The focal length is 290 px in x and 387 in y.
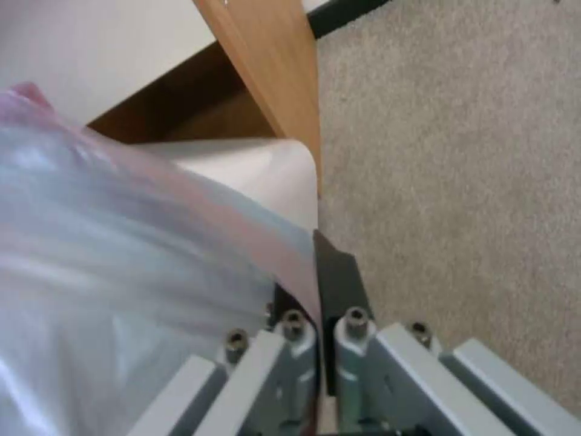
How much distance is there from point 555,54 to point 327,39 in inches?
16.19

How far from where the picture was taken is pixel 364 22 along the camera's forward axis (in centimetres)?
64.1

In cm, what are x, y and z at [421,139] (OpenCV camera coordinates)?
(22.0, -10.0, 49.4)

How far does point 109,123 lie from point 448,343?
2.251ft

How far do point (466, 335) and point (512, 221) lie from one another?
0.441 feet

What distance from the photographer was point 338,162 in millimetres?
551

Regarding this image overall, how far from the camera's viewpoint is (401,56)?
56.7 cm

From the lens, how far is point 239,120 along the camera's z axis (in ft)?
1.966

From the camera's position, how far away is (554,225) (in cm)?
37.5

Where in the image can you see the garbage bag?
(121,242)

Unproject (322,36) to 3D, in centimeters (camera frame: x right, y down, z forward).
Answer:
(7.5, -31.7, 68.3)

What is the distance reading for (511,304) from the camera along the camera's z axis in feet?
1.208

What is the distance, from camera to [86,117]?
42.2 centimetres

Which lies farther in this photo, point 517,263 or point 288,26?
point 288,26

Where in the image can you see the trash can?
[254, 169]

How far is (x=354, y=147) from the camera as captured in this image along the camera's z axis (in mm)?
546

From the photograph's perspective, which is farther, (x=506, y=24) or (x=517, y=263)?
(x=506, y=24)

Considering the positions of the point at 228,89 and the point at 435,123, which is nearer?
the point at 435,123

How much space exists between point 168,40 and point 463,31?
1.630 feet
